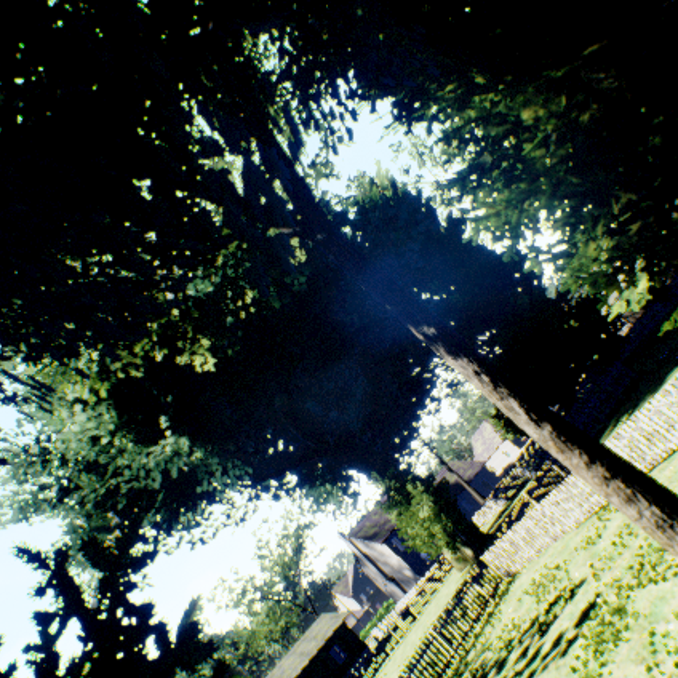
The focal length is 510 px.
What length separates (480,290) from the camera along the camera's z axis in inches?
1454

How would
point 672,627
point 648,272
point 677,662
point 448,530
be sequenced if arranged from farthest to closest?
point 448,530
point 648,272
point 672,627
point 677,662

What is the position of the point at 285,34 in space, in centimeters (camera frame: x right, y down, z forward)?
(-80, -468, 808)

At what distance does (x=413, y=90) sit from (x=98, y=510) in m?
34.5

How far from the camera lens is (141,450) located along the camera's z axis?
29219mm

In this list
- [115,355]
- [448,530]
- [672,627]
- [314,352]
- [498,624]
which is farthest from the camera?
[314,352]

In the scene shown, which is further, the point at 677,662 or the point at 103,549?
the point at 677,662

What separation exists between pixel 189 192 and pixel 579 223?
33.9 ft

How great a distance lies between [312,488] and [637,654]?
126 ft

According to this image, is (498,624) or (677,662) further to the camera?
(498,624)

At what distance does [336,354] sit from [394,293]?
24.9 meters

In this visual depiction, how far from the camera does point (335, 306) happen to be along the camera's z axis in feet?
87.7

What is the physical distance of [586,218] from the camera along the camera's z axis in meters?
14.9

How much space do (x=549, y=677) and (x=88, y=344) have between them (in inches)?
396

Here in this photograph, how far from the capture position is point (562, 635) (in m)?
10.4

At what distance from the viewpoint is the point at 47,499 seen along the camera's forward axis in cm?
3428

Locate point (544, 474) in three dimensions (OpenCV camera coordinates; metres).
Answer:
(9.55, 6.26, 23.02)

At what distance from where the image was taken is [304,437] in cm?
3409

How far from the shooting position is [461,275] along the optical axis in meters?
37.6

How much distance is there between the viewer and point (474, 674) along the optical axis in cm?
1390

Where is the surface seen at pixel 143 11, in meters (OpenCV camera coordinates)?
(-1.97, -3.31, 5.40)

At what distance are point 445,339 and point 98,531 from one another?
3456 centimetres

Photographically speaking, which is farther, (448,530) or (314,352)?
(314,352)
